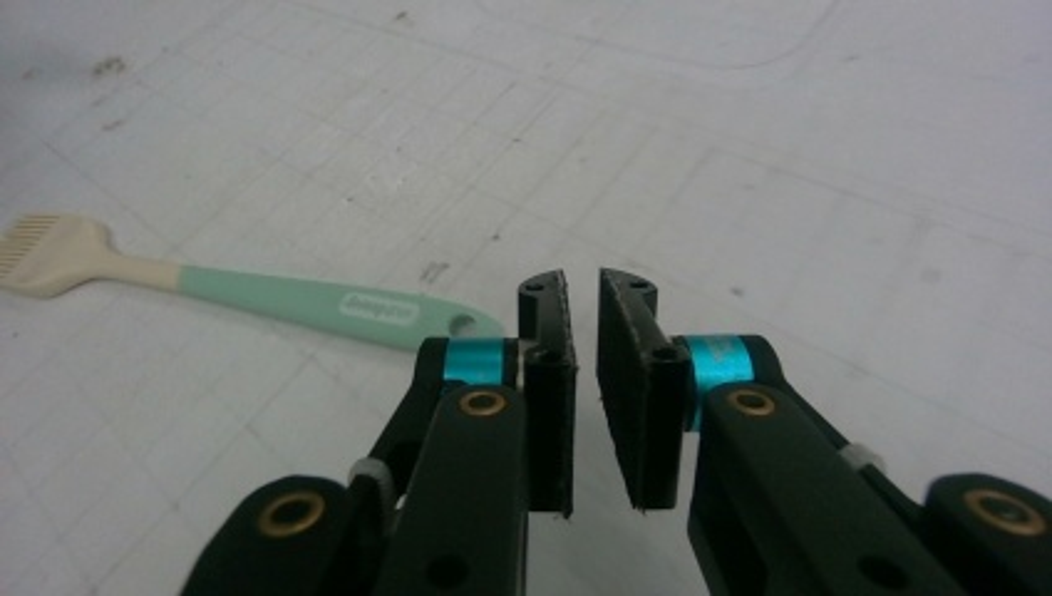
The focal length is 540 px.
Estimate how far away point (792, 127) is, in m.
0.16
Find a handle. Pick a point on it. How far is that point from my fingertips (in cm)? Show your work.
Where the fingertips would meet: at (568, 329), depth ≈ 11.2 cm
Handle: at (388, 316), depth ≈ 14.6 cm
Ahead = object depth - fingertip depth = 14.6 - 11.2 = 3.4 cm
Right of the fingertips ≈ -4.6 cm
Down from the fingertips ≈ -0.1 cm
Distance = sqrt(ahead^2 + right^2 + down^2) = sqrt(3.4^2 + (-4.6)^2 + (-0.1)^2) = 5.7 cm
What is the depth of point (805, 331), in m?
0.13
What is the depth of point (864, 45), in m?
0.17
